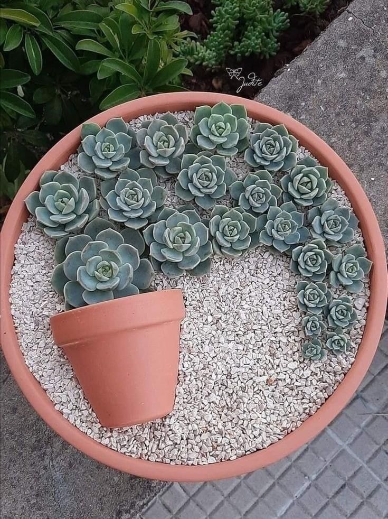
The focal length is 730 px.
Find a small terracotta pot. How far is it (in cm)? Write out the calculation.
Location: (125, 354)
Edge pixels: (121, 298), (131, 424)
Span in pixels = sqrt((131 - 121)^2 + (424 - 298)^2) = 126 px
Physical span ≈ 13.1 cm
Distance = focal length * physical span / span in pixels = 730 * 13.1 / 126 = 75.9 cm
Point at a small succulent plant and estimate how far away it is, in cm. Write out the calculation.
Location: (101, 265)
Edge pixels: (51, 279), (142, 252)
Span in pixels = sqrt((142 - 51)^2 + (279 - 252)^2) = 95 px
Physical span ≈ 10.0 cm
Distance = focal length * physical span / span in pixels = 730 * 10.0 / 95 = 76.8 cm
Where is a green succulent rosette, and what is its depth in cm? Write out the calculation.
Location: (63, 203)
Edge pixels: (31, 213), (96, 191)
Span in pixels = sqrt((96 - 31)^2 + (213 - 191)^2) = 69 px
Physical span ≈ 7.6 cm
Distance = focal length * physical span / span in pixels = 730 * 7.6 / 69 = 80.4 cm
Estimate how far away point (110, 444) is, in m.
0.80
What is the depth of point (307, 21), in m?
1.04
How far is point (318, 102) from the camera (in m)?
0.92
